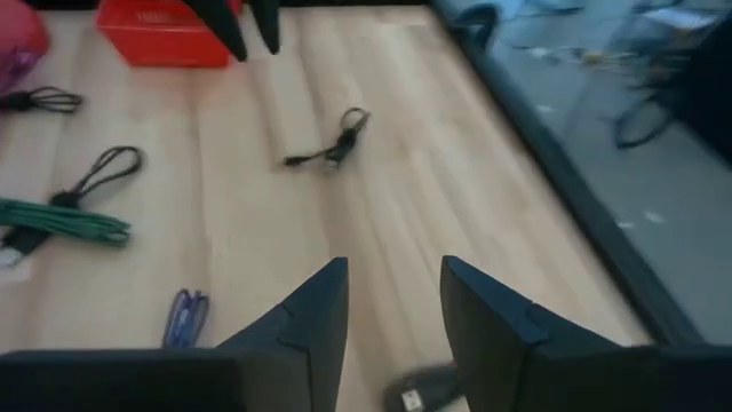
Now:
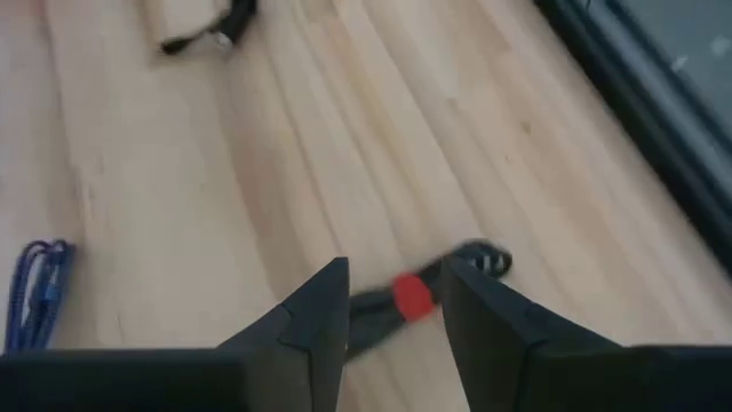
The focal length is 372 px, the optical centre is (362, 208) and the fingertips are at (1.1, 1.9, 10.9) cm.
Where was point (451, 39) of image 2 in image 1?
[489, 194]
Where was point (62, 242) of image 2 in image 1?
[199, 292]
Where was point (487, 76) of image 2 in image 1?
[515, 224]
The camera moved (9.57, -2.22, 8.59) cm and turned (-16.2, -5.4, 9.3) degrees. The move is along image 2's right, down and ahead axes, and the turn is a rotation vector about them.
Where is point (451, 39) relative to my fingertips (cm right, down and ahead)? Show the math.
Same point in image 1: (489, 194)
Lens distortion: small
Without the rotation = (489, 194) rotated by (16.2, 5.4, -9.3) degrees = (526, 56)
Disparity in x = 526 − 451 = 75 px
Pixels from centre = 526 − 362 = 164 px
Depth = (focal length × move right − pixels from centre × move ahead) / disparity = (372 × 9.57 − 164 × 8.59) / 75 = (3560.04 − 1408.76) / 75 = 2151.28 / 75 = 28.7 cm
Right of the camera = (x − centre x) × depth / focal length = (451 − 362) × 28.7 / 372 = 6.9 cm
Down from the camera = (y − centre y) × depth / focal length = (39 − 208) × 28.7 / 372 = -13.0 cm
Offset = (right, down, depth) − fingertips = (6.9, -13.0, 28.7) − (1.1, 1.9, 10.9) = (5.8, -14.9, 17.8) cm
Would closing now pinch that exact spot? no
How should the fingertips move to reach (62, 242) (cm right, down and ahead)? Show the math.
Same point in image 1: (199, 292)
Lens distortion: small
Without the rotation = (199, 292) rotated by (16.2, 5.4, -9.3) degrees = (250, 206)
Disparity in x = 250 − 62 = 188 px
Pixels from centre = 250 − 362 = -112 px
Depth = (focal length × move right − pixels from centre × move ahead) / disparity = (372 × 9.57 − (-112) × 8.59) / 188 = (3560.04 − (-962.08)) / 188 = 4522.12 / 188 = 24.1 cm
Right of the camera ≈ -19.7 cm
Down from the camera ≈ 2.2 cm
Offset = (right, down, depth) − fingertips = (-19.7, 2.2, 24.1) − (1.1, 1.9, 10.9) = (-20.8, 0.3, 13.2) cm
Would closing now pinch that exact spot? no
